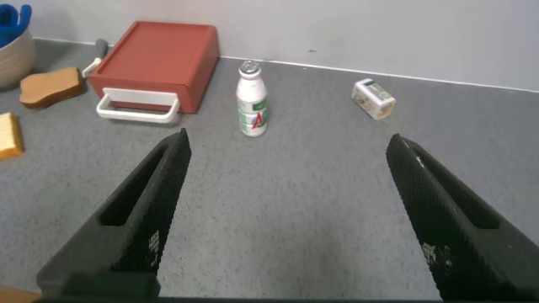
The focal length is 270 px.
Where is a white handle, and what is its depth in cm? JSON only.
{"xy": [145, 97], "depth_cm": 52.4}
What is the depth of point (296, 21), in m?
0.587
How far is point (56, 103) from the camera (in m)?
0.579
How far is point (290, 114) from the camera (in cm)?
55.9
